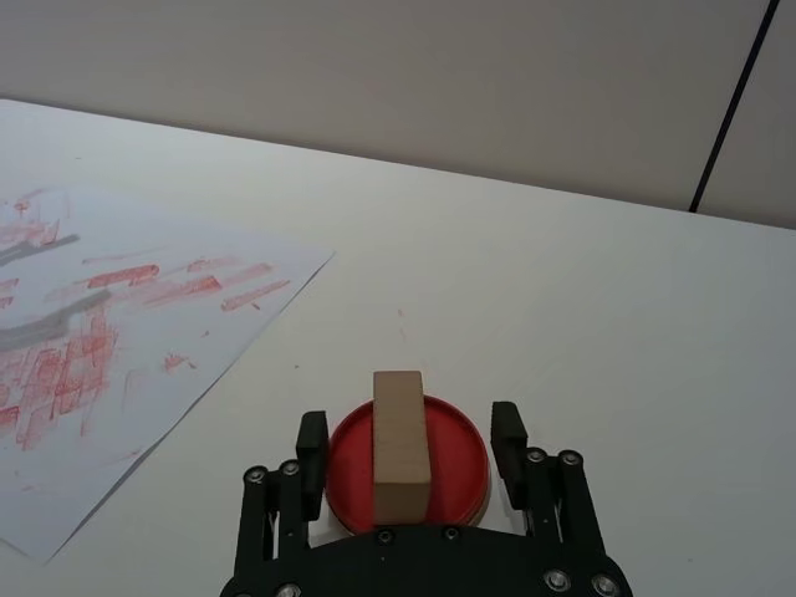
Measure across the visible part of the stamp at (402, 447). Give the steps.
Actual size ~ 1.7 cm
Edge pixels: (374, 447), (428, 447)
Size in the image = 428 - 374 = 54 px
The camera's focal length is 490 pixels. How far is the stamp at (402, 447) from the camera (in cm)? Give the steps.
Depth = focal length * actual size / size in the image = 490 * 1.7 / 54 = 15.4 cm
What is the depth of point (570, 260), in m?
0.29
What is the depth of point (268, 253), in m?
0.31
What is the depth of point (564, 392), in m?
0.22
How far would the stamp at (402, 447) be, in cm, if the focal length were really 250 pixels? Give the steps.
Depth = focal length * actual size / size in the image = 250 * 1.7 / 54 = 7.9 cm
